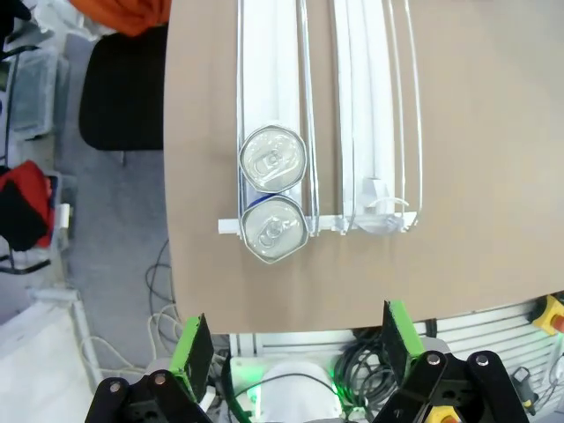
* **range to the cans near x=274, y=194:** 0.245m
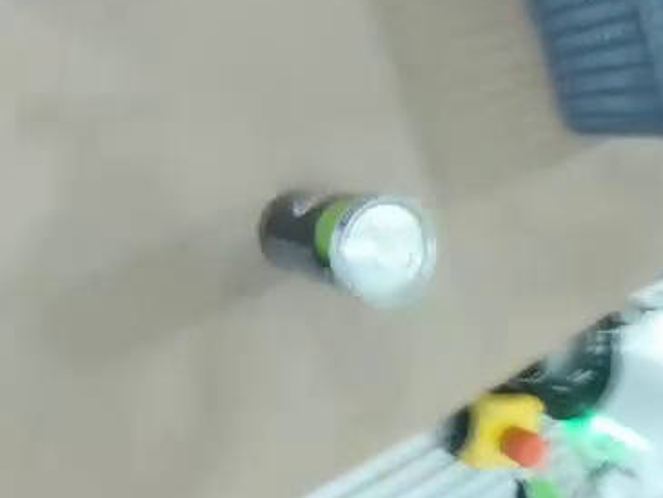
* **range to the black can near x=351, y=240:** 0.325m
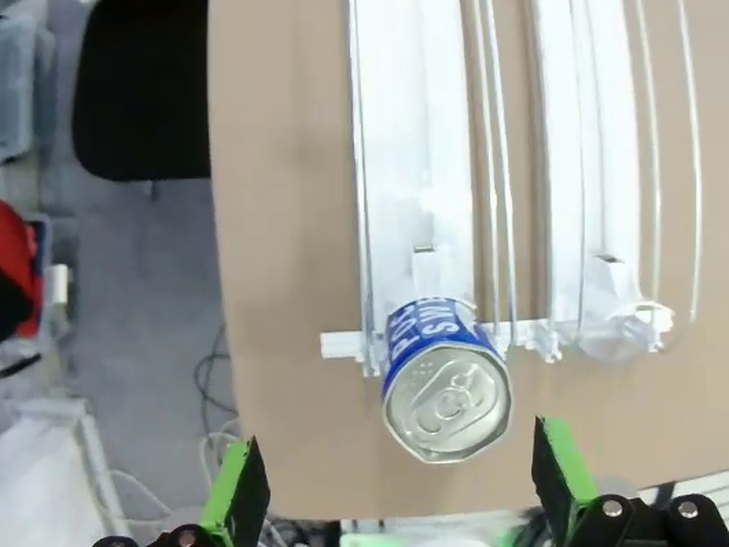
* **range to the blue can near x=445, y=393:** 0.184m
